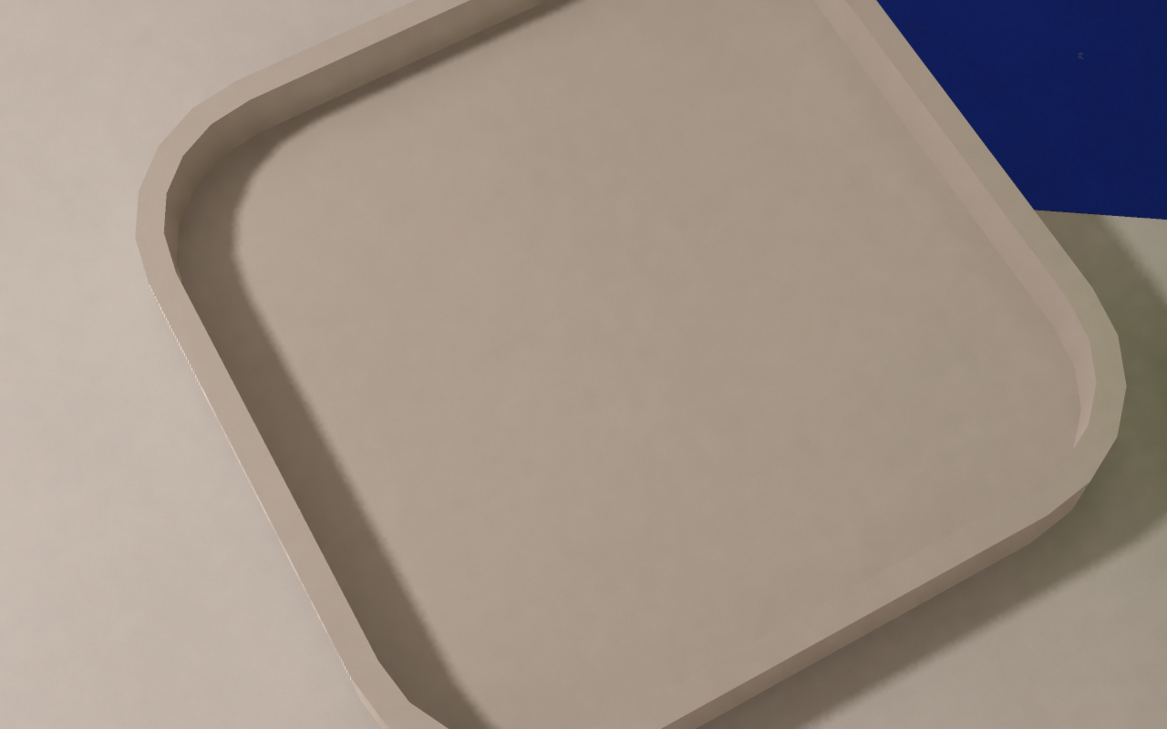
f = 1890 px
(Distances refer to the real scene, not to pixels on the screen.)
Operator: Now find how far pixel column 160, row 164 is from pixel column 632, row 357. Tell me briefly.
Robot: Close to 11.0 cm.
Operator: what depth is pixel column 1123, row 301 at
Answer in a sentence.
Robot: Pixel column 1123, row 301 sits about 41.0 cm away.
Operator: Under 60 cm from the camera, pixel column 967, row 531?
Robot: yes
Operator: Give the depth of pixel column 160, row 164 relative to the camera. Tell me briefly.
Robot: Roughly 40.7 cm from the viewpoint.
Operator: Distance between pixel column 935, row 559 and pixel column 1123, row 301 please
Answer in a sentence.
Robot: They're about 8.2 cm apart.
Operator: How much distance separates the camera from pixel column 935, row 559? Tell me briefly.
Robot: 36.8 cm, roughly.
